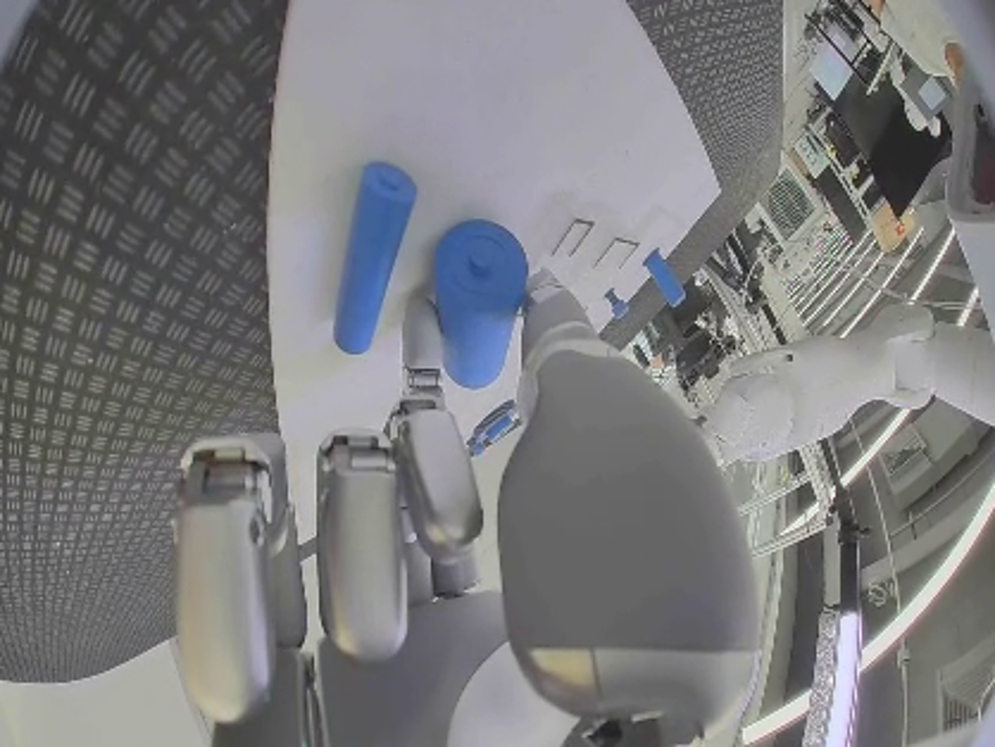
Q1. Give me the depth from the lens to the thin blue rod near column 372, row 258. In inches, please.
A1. About 3.0 in from the camera.

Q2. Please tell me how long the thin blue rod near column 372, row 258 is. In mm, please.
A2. Somewhere around 49 mm.

